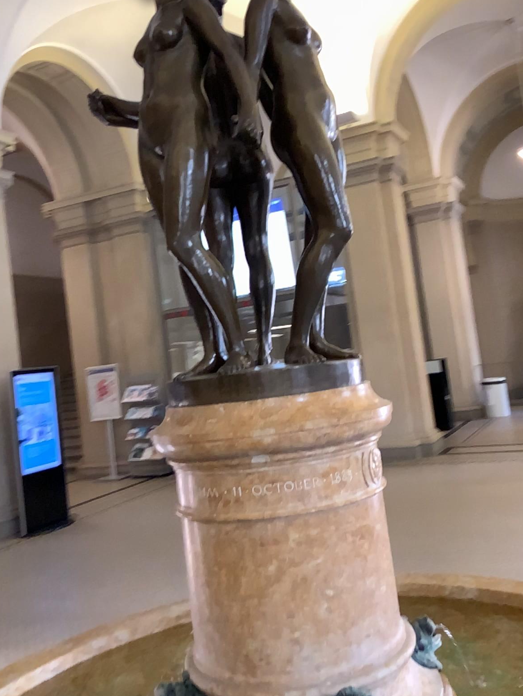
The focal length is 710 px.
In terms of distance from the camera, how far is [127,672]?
2.19 metres

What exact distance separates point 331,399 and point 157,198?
55cm

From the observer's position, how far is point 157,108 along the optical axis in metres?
1.47

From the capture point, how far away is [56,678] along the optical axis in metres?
2.11

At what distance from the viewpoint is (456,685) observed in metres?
1.84

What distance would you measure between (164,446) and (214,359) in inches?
8.3

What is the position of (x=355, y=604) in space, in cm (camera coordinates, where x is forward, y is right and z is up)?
(142, 18, -50)

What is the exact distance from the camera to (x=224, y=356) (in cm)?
149

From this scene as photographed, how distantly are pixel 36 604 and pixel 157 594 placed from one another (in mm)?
405

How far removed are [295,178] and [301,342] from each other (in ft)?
1.14

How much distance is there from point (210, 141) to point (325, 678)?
1.11 meters

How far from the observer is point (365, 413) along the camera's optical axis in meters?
1.44

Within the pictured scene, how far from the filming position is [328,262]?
1.48 m

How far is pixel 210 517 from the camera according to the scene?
144 cm

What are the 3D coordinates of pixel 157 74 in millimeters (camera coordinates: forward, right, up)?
(1479, -219, 575)

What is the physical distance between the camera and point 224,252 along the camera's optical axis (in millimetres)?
1631

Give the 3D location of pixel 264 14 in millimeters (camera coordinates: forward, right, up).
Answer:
(1509, 7, 720)

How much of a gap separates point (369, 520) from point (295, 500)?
0.18m
